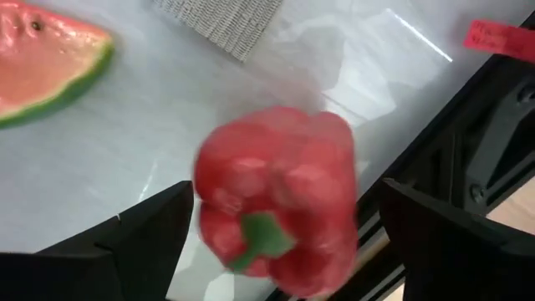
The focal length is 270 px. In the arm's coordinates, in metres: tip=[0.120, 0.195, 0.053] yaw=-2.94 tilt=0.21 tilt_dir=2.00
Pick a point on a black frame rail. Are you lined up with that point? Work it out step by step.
Black frame rail: at (493, 159)
Spot straight below the gripper: (292, 195)
Offset right in the image ~ 0.115 m
Offset up in the image ~ -0.008 m (as if seen from straight overhead; perspective puts the point's pixel above the landing spot)
Image right, in the arm's axes = (cos(yaw), sin(yaw)) = (cos(-2.94), sin(-2.94)) = (-0.980, -0.200)
Image up, in the arm's axes = (-sin(yaw), cos(yaw)) = (0.200, -0.980)
Move = offset right * image right + offset up * image up = 0.115 * (-0.980, -0.200) + (-0.008) * (0.200, -0.980) = (-0.114, -0.015) m
Goal = tip + move = (0.120, 0.195) + (-0.114, -0.015) = (0.006, 0.180) m
Length of the move = sqrt((-0.114)**2 + (-0.015)**2) = 0.115 m
Lined up (within 0.02 m)? 0.115 >= 0.02, so no
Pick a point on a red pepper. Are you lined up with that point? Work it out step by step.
Red pepper: at (276, 196)
Spot straight below the gripper: (292, 195)
Offset right in the image ~ -0.007 m
Offset up in the image ~ 0.007 m
Image right, in the arm's axes = (cos(yaw), sin(yaw)) = (cos(-2.94), sin(-2.94)) = (-0.980, -0.200)
Image up, in the arm's axes = (-sin(yaw), cos(yaw)) = (0.200, -0.980)
Move = offset right * image right + offset up * image up = -0.007 * (-0.980, -0.200) + 0.007 * (0.200, -0.980) = (0.008, -0.005) m
Goal = tip + move = (0.120, 0.195) + (0.008, -0.005) = (0.128, 0.190) m
Length of the move = sqrt(0.008**2 + (-0.005)**2) = 0.009 m
Lined up (within 0.02 m)? 0.009 < 0.02, so yes
